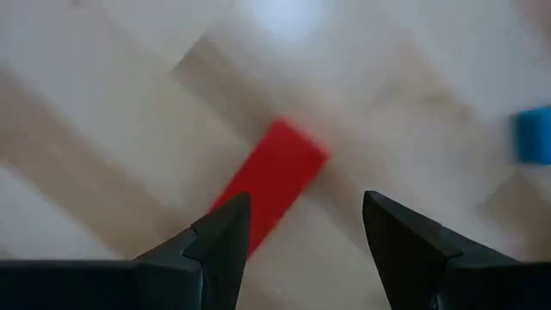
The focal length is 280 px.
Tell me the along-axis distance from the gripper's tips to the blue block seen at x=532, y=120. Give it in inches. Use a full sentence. The fingertips would come level with the blue block seen at x=532, y=120 after a forward move of 1.1 inches.
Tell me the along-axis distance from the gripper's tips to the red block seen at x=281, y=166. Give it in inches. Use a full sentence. The fingertips would come level with the red block seen at x=281, y=166 after a forward move of 0.7 inches.
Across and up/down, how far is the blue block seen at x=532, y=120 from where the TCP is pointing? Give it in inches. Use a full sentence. The horizontal and vertical correction to target the blue block seen at x=532, y=120 is 4.1 inches right and 1.1 inches up.
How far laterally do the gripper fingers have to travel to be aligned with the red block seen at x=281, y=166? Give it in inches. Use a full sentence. Seen from the wrist camera, the red block seen at x=281, y=166 is offset from the fingertips by 0.4 inches left.
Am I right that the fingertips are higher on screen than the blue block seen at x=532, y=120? No.
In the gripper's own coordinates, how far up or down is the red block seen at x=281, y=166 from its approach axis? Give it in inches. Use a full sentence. On the wrist cam picture, the red block seen at x=281, y=166 is away from where the fingers aim, vertically, by 0.3 inches up.
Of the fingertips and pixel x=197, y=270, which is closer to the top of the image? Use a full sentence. The fingertips are nearer the top of the image than pixel x=197, y=270.
